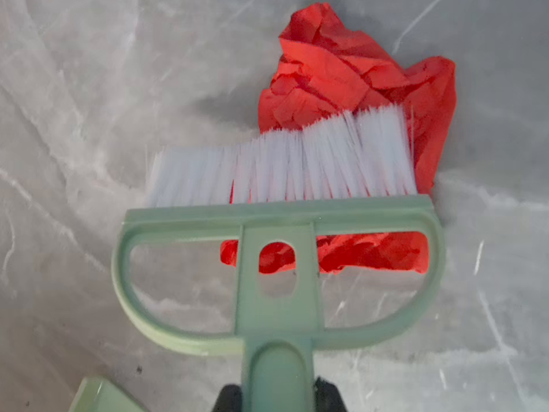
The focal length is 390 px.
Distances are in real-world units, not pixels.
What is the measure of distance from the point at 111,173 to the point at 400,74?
0.155 m

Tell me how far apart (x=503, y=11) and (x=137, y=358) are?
0.226 meters

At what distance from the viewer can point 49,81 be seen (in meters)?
0.223

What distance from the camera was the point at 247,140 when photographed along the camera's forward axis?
0.180 meters

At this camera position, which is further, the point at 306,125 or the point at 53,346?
the point at 53,346

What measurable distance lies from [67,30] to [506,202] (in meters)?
0.234

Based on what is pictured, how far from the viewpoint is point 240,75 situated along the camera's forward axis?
180mm

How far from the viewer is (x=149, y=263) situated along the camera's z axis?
0.674 feet

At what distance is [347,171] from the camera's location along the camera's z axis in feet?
0.427

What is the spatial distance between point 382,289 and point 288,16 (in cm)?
11.8

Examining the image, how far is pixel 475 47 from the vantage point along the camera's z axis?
0.144m

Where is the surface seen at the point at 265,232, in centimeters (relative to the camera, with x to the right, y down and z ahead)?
(-0.3, 0.7, 11.6)

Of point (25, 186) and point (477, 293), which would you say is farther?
point (25, 186)

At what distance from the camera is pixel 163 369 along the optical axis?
0.679ft

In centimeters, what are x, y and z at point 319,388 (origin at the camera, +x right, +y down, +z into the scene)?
(1.0, 3.7, 8.8)

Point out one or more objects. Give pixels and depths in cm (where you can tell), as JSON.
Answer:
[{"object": "red paper scrap", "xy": [342, 67], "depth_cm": 14.7}, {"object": "pale green brush", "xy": [278, 214]}]

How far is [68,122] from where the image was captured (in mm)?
219

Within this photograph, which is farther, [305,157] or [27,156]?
[27,156]
